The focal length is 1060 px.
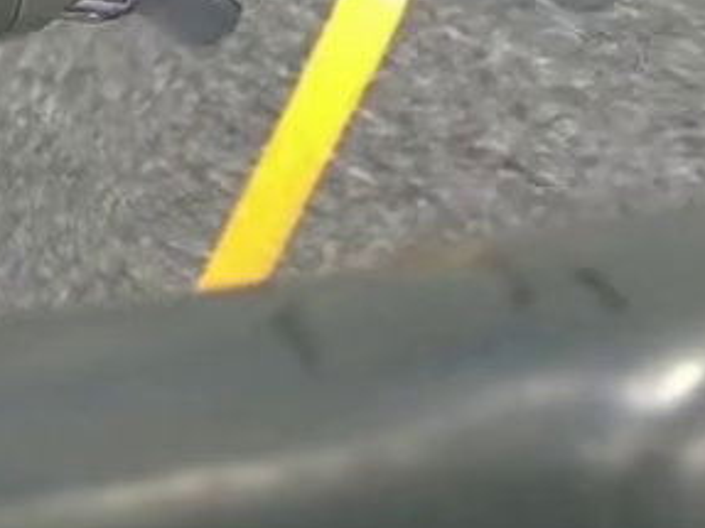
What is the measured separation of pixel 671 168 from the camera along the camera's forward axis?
1.721 feet

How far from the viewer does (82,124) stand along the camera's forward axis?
0.63m

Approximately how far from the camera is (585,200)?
0.54 meters

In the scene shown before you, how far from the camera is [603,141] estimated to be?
53.6cm

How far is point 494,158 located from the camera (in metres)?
0.55

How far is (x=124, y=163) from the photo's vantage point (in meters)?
0.63

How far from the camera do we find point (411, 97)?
568mm
